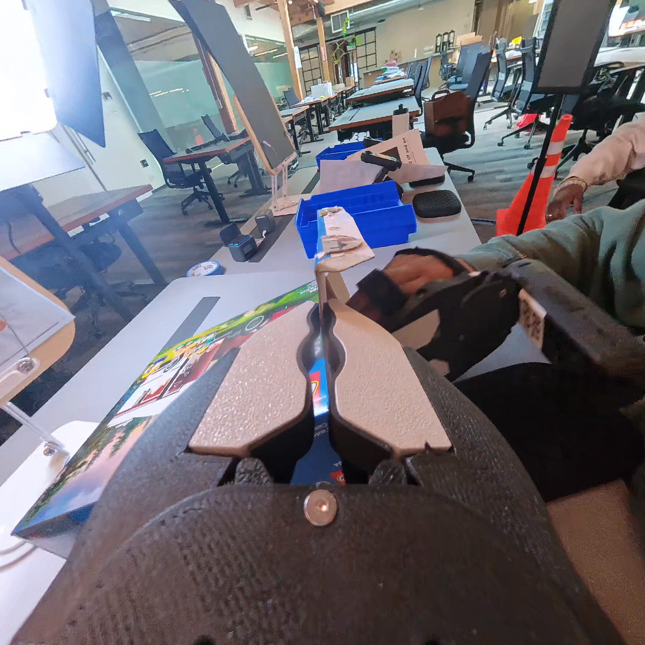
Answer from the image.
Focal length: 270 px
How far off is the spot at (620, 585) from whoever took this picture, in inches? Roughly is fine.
8 inches
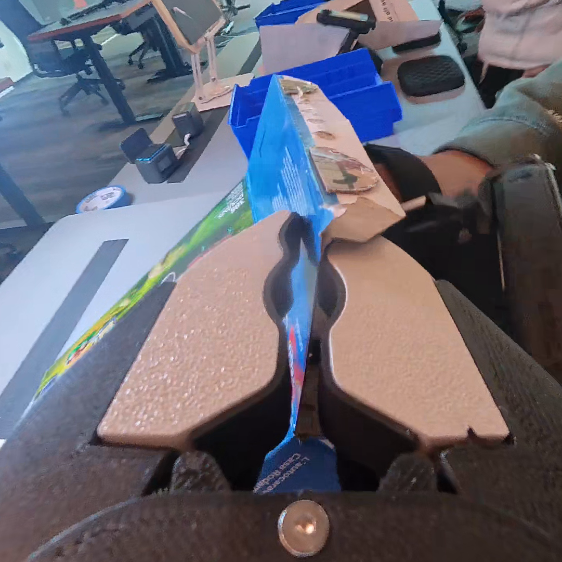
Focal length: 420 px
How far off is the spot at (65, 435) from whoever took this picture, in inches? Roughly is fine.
3 inches
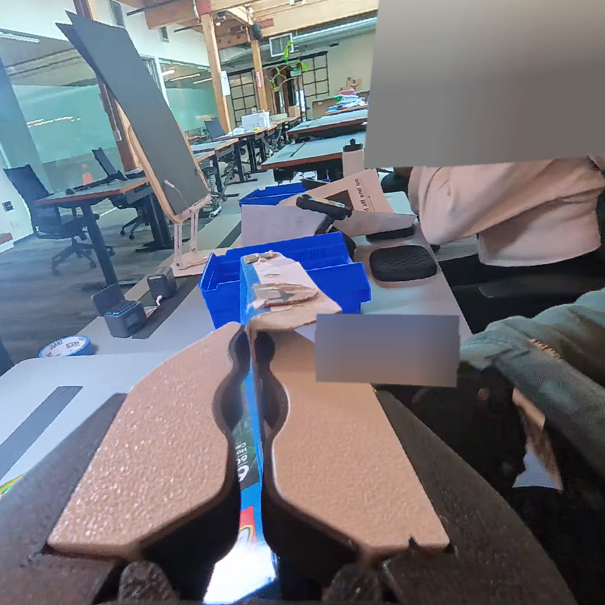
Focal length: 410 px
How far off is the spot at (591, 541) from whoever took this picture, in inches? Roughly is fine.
5 inches
